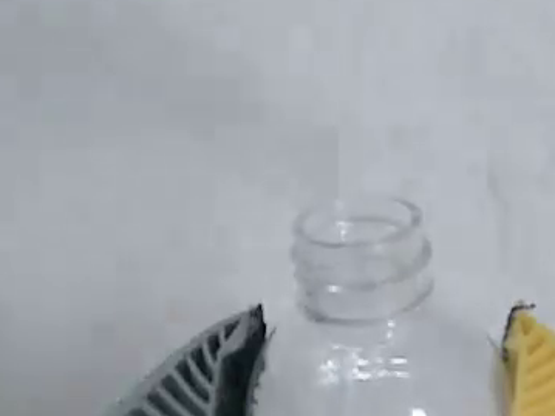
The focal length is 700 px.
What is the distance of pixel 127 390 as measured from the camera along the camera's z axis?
0.736 ft

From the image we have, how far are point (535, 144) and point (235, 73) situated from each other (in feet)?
0.273

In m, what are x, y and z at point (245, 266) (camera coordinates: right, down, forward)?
(-0.010, 0.017, 0.206)

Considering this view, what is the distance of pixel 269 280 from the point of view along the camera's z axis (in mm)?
207

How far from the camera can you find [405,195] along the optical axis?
0.634 feet

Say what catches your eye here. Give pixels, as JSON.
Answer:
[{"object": "uncapped bottle", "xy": [360, 263]}]

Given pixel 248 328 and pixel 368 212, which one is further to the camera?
pixel 368 212

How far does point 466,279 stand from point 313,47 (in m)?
0.079

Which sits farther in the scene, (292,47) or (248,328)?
(292,47)

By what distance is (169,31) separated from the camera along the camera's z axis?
0.187 metres

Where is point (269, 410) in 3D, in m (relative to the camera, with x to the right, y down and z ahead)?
(-0.001, 0.034, 0.117)

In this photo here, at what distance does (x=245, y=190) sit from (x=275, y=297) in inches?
1.34

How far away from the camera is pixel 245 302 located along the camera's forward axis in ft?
0.689

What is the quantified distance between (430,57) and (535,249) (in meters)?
0.063

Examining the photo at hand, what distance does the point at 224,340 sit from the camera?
119 mm

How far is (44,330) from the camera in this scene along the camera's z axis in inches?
8.69

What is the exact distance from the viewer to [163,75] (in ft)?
0.627
